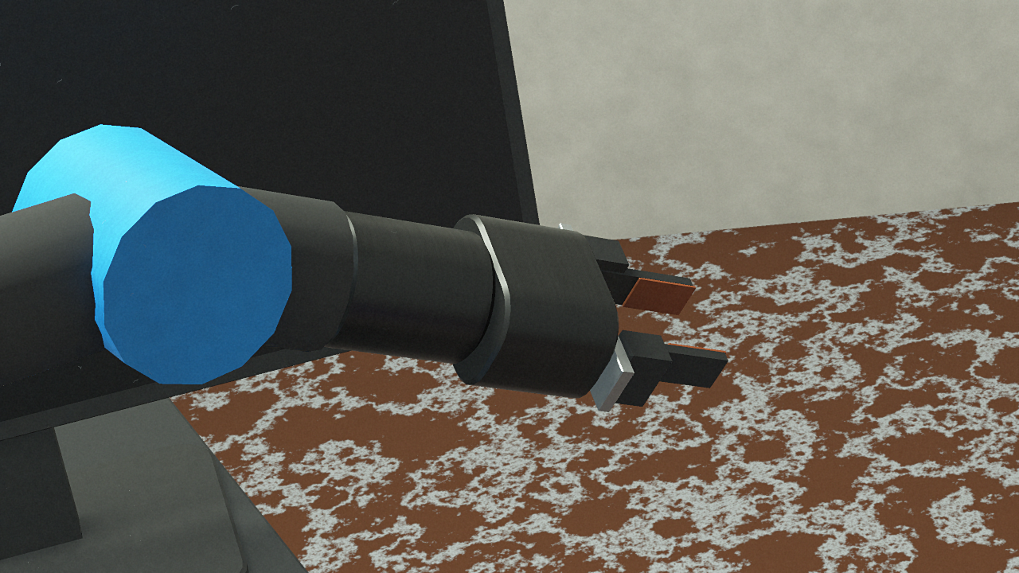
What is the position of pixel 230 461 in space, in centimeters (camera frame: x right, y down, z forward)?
(-35.1, 22.0, 307.4)

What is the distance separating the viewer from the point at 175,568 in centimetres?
131.4

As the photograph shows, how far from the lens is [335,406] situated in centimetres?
315.8

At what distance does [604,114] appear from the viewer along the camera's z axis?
3.37m

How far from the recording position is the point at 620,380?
0.97 meters

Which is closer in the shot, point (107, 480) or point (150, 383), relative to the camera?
point (150, 383)

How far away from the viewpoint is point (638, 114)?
336.6 centimetres

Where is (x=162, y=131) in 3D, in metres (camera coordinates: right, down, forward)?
(-0.179, -0.080, 1.258)

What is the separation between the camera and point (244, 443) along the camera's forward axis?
122.37 inches

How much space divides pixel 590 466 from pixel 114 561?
163.6 cm

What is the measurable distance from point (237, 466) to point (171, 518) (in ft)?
5.61

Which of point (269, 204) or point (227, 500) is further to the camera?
point (227, 500)

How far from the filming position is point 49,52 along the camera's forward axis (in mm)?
1225

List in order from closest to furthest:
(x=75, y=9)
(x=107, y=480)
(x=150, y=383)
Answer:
(x=75, y=9), (x=150, y=383), (x=107, y=480)

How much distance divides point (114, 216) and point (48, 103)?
39.0 cm

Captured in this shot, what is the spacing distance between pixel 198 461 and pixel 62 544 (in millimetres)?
98

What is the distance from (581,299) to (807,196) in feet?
8.11

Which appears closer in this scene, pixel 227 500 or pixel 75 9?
pixel 75 9

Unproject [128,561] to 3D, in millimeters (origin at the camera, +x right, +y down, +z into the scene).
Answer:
(-207, 149, 1328)

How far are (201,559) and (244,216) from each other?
47.8cm

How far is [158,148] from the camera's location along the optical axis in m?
0.91

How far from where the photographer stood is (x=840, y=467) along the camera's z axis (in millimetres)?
2850

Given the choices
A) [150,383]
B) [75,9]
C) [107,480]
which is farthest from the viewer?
[107,480]
